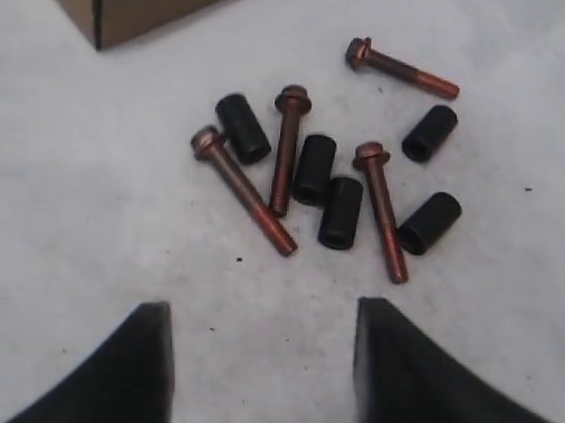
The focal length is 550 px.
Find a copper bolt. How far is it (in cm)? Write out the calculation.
Pixel: (208, 142)
Opposite edges: (198, 133), (296, 246)
Span in the image = sqrt((296 - 198)^2 + (246 - 133)^2) = 150 px
Real span ≈ 6.9 cm
Distance from the camera = focal length * real span / span in the image = 550 * 6.9 / 150 = 25.3 cm
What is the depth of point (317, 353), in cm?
23.7
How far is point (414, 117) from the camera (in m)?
0.31
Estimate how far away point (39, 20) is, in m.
0.28
